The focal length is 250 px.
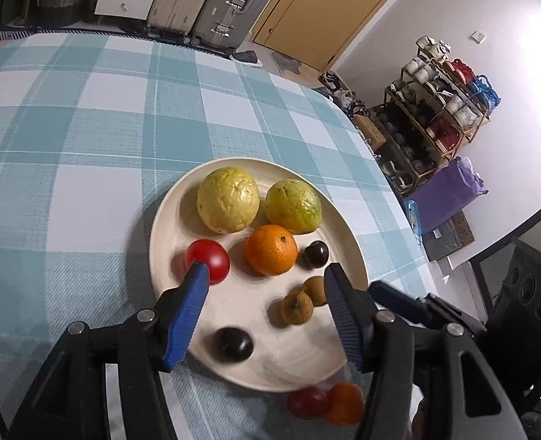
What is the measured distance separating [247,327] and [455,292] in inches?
79.50

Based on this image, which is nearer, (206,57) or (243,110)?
(243,110)

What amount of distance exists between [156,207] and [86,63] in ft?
0.75

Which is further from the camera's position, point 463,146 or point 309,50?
point 309,50

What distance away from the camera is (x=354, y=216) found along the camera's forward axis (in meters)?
0.32

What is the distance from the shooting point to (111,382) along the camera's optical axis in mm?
103

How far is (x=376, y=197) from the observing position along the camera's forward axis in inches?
15.30

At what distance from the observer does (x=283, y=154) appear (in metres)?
0.31

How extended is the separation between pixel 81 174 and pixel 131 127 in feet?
0.24

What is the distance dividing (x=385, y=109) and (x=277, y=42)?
3.868ft

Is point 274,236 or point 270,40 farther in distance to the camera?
point 270,40

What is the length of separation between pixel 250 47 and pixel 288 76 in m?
0.43

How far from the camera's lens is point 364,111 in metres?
1.76

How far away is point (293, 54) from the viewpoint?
2.07 m

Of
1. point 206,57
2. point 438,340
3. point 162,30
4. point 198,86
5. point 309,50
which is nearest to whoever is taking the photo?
point 438,340

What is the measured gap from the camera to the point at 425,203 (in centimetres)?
134.2

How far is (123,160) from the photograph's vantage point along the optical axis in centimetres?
18.2

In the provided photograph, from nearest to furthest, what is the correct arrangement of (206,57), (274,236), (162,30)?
1. (274,236)
2. (206,57)
3. (162,30)

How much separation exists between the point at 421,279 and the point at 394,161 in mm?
1473

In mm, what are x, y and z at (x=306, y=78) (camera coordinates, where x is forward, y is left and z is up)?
(1939, -326, 1238)

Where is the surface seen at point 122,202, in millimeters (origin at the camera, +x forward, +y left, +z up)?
(166, 113, 12)

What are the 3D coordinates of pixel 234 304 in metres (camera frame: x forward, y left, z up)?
(0.174, 0.026, -0.062)

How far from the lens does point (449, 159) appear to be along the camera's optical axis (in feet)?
4.25
